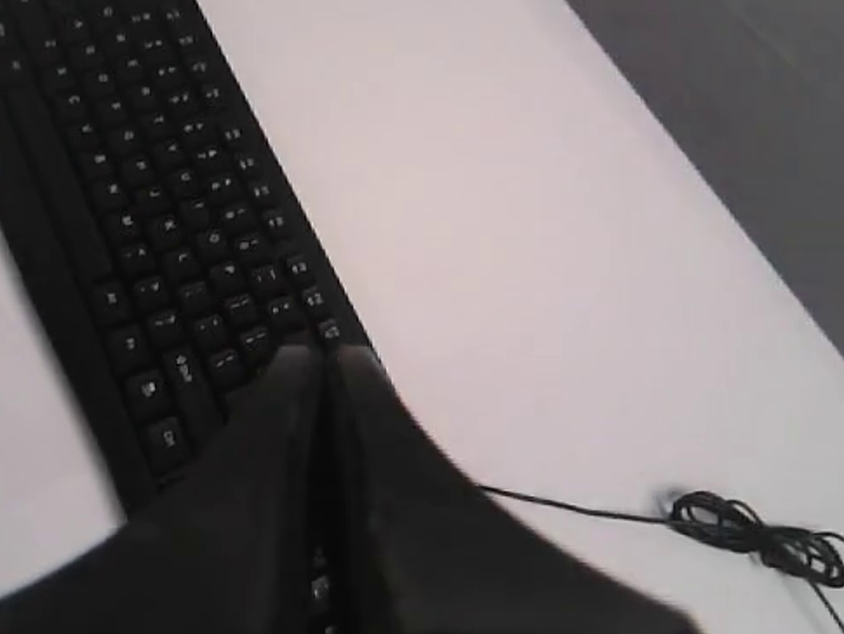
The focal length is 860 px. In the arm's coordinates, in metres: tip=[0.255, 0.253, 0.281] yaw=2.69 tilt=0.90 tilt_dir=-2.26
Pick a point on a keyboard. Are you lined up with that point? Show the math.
Keyboard: at (166, 249)
Spot straight below the gripper: (97, 615)
Offset right in the picture ≈ 0.010 m
Offset up in the picture ≈ 0.164 m
Picture right, in the arm's axes = (cos(yaw), sin(yaw)) = (cos(2.69), sin(2.69)) = (-0.900, 0.436)
Picture up, in the arm's axes = (-sin(yaw), cos(yaw)) = (-0.436, -0.900)
Move = offset right × picture right + offset up × picture up = 0.010 × (-0.900, 0.436) + 0.164 × (-0.436, -0.900) = (-0.081, -0.143) m
Goal = tip + move = (0.255, 0.253) + (-0.081, -0.143) = (0.174, 0.110) m
Distance to move = √((-0.081)² + (-0.143)²) = 0.164 m
Lined up (within 0.02 m)? 0.164 ≥ 0.02, so no
